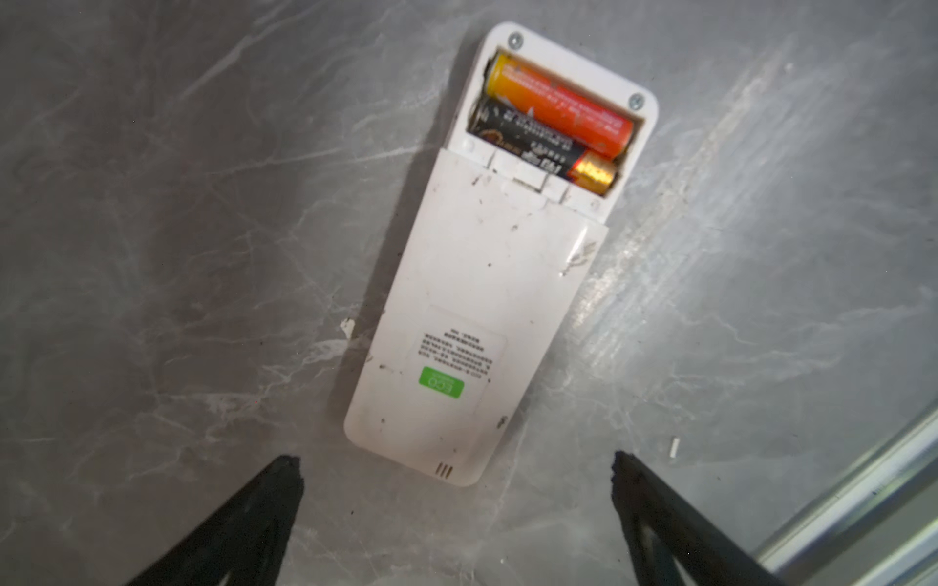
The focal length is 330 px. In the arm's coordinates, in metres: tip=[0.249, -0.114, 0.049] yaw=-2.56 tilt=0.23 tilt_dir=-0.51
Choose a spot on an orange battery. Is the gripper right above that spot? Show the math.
Orange battery: at (516, 84)
Spot straight below the gripper: (461, 422)
Gap right in the image ≈ 0.015 m
Gap up in the image ≈ 0.101 m
Image right, in the arm's axes = (cos(yaw), sin(yaw)) = (cos(-2.56), sin(-2.56)) = (-0.836, -0.549)
Image up, in the arm's axes = (-sin(yaw), cos(yaw)) = (0.549, -0.836)
Move = gap right · image right + gap up · image up = 0.015 · (-0.836, -0.549) + 0.101 · (0.549, -0.836) = (0.043, -0.093) m
Goal = tip + move = (0.249, -0.114) + (0.043, -0.093) = (0.292, -0.207) m
Distance to move = √(0.043² + (-0.093)²) = 0.102 m
Lined up (within 0.02 m)? 0.102 ≥ 0.02, so no
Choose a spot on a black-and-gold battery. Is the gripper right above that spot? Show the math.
Black-and-gold battery: at (513, 131)
Spot straight below the gripper: (461, 422)
Gap right in the image ≈ 0.015 m
Gap up in the image ≈ 0.090 m
Image right, in the arm's axes = (cos(yaw), sin(yaw)) = (cos(-2.56), sin(-2.56)) = (-0.836, -0.549)
Image up, in the arm's axes = (-sin(yaw), cos(yaw)) = (0.549, -0.836)
Move = gap right · image right + gap up · image up = 0.015 · (-0.836, -0.549) + 0.090 · (0.549, -0.836) = (0.037, -0.083) m
Goal = tip + move = (0.249, -0.114) + (0.037, -0.083) = (0.286, -0.197) m
Distance to move = √(0.037² + (-0.083)²) = 0.091 m
Lined up (within 0.02 m)? 0.091 ≥ 0.02, so no
